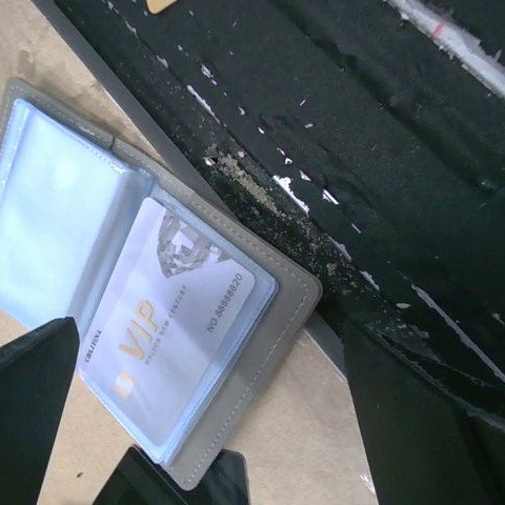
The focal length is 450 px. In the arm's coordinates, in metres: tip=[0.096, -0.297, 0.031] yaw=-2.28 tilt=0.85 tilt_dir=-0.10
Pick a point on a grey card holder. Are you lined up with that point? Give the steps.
Grey card holder: pixel (291, 295)
Going straight down, the gripper lands at: (225, 321)
Error right in the picture ≈ 0.024 m
Error up in the picture ≈ 0.012 m
Picture right, in the arm's axes = (cos(yaw), sin(yaw)) = (cos(-2.28), sin(-2.28)) = (-0.651, -0.759)
Picture up, in the arm's axes = (-sin(yaw), cos(yaw)) = (0.759, -0.651)
Move = error right * picture right + error up * picture up = 0.024 * (-0.651, -0.759) + 0.012 * (0.759, -0.651) = (-0.007, -0.026) m
Goal = tip + move = (0.096, -0.297) + (-0.007, -0.026) = (0.089, -0.323) m
Length of the move = sqrt((-0.007)^2 + (-0.026)^2) = 0.027 m
Lined up (within 0.02 m)? 0.027 >= 0.02, so no
